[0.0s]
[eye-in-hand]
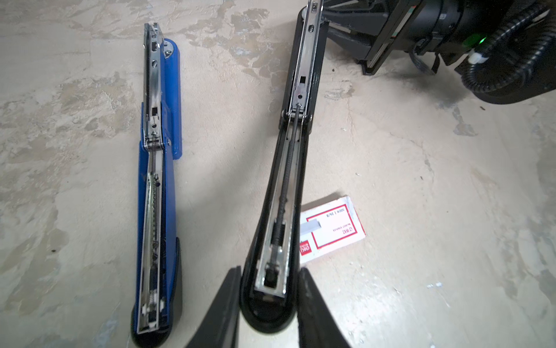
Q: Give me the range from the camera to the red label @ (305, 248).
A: 17.2cm
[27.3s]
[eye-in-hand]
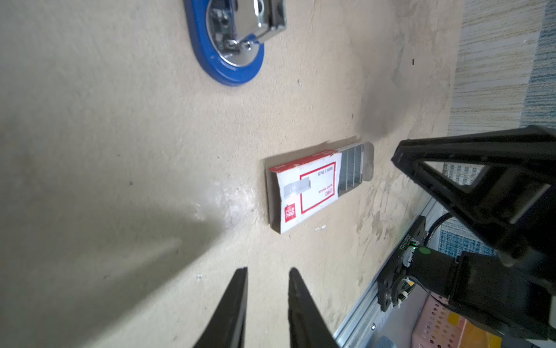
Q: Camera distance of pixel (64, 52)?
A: 6.5cm
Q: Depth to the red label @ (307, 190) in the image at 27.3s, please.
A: 13.8cm
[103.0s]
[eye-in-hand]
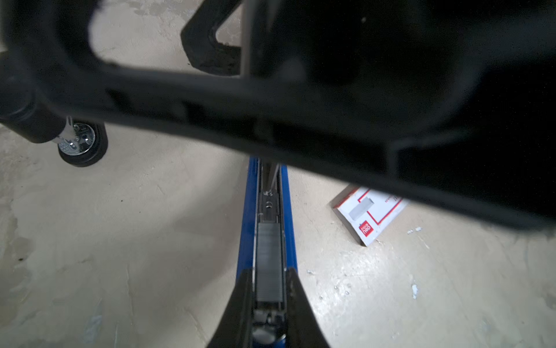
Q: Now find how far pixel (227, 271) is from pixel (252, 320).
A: 11.0cm
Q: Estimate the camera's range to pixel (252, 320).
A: 6.5cm
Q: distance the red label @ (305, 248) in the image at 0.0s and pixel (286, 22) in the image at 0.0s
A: 29.0cm
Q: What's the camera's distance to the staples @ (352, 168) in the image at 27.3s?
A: 17.9cm
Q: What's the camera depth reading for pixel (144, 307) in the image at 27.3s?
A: 9.3cm
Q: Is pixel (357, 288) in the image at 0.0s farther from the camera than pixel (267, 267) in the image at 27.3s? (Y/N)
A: Y
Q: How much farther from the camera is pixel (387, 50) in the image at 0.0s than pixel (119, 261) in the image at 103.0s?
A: 6.5cm
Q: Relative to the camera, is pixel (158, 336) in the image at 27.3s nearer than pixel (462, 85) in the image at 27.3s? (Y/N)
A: Y
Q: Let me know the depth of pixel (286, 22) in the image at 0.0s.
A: 28.6cm
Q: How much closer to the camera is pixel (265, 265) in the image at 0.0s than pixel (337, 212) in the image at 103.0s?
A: 9.1cm
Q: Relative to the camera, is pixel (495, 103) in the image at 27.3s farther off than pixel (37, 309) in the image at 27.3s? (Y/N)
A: Y
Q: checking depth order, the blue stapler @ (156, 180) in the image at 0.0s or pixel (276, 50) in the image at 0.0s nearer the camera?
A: the blue stapler @ (156, 180) in the image at 0.0s
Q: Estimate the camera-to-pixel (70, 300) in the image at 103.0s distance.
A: 15.1cm
